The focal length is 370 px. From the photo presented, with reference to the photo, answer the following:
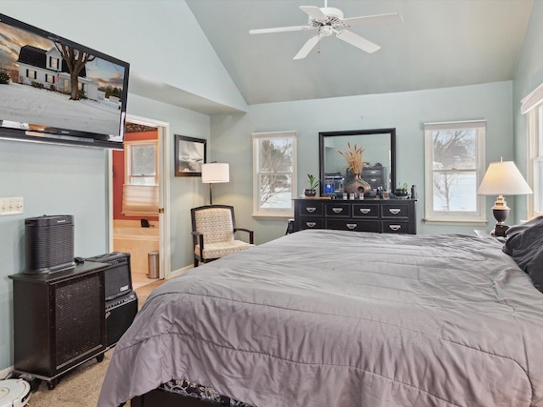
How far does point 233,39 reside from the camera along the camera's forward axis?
481 centimetres

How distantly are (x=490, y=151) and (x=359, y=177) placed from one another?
65.8 inches

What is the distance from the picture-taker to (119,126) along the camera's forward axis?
346 cm

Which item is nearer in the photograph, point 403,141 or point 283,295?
point 283,295

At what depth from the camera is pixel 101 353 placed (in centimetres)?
285

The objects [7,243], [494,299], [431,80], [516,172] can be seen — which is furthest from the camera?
[431,80]

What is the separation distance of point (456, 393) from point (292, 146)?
4.74m

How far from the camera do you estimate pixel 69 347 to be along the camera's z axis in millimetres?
2603

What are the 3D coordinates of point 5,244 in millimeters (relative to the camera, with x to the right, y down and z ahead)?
(-1907, 294, 2734)

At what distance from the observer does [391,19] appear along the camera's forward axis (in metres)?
2.73

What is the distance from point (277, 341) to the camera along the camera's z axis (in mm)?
1432

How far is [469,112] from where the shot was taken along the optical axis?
15.6 feet

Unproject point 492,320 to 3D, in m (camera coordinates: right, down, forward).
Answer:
(0.75, 0.40, 1.24)

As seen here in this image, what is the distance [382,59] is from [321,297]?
4033mm

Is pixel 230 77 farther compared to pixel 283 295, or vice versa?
pixel 230 77

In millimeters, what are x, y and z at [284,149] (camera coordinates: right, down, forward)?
(208, -834, 5715)

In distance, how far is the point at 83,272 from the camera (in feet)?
8.92

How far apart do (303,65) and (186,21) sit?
1565mm

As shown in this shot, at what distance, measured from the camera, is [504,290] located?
1.54 meters

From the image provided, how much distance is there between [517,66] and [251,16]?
3.21 metres

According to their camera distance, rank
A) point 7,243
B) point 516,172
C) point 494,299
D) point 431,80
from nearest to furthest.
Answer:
point 494,299 → point 7,243 → point 516,172 → point 431,80

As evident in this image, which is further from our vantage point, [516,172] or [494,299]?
[516,172]

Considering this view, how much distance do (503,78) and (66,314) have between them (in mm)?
5258
